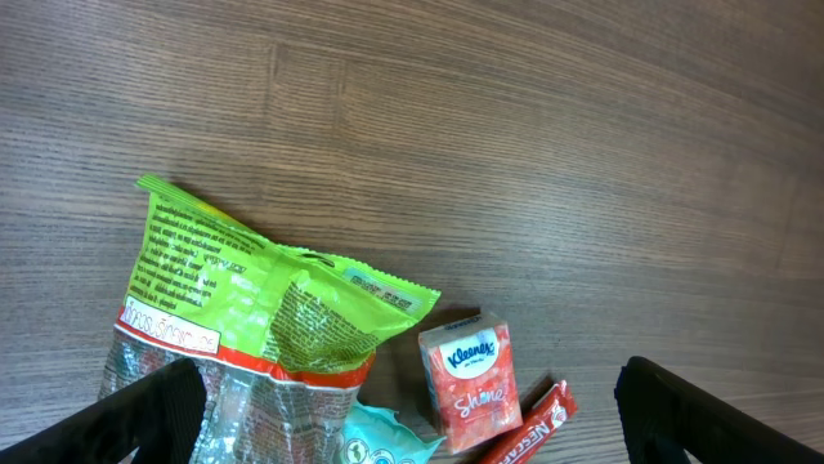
If the teal packet at column 379, row 440 were exchanged with the green packet at column 252, row 303, would the teal packet at column 379, row 440 have to travel leftward in the camera's view?
=> Yes.
If a card slides sideways across the lens and the green packet at column 252, row 303 is still visible after the teal packet at column 379, row 440 is hidden, which side did the card come from, right or left?
=> Right.
